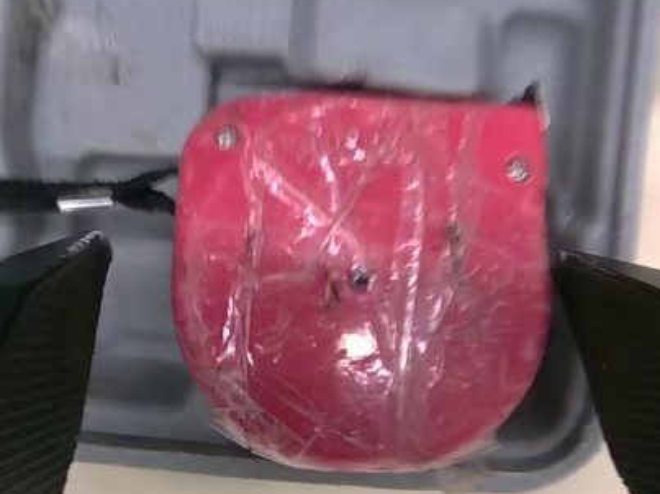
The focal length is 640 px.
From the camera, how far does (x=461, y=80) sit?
0.101 metres

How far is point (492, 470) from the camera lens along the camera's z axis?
0.106 m

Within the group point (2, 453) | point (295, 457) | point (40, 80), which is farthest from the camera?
point (40, 80)

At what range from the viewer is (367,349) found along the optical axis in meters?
0.091

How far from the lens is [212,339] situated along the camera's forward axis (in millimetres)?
91

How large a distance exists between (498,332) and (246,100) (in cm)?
5.1

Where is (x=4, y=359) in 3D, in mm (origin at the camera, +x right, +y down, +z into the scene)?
(-33, 11, 63)

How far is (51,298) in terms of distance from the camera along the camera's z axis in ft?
0.249

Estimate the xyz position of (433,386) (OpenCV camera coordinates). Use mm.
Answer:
(14, 20, 91)

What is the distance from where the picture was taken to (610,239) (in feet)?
0.341

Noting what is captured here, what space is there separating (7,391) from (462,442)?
5.9 cm

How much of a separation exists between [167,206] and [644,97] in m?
0.077

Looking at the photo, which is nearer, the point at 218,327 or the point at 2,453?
the point at 2,453

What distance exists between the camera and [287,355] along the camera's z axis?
9.0 cm

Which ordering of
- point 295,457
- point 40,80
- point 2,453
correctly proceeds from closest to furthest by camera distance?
point 2,453 < point 295,457 < point 40,80

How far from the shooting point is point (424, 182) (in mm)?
94

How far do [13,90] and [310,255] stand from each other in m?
0.059

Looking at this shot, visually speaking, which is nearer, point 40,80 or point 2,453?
point 2,453

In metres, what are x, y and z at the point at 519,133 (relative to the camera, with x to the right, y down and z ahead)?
(0.029, -0.017, 0.098)

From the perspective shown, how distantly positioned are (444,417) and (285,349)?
24 millimetres

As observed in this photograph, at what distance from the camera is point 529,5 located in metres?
0.113

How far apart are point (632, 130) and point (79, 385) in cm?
9.0
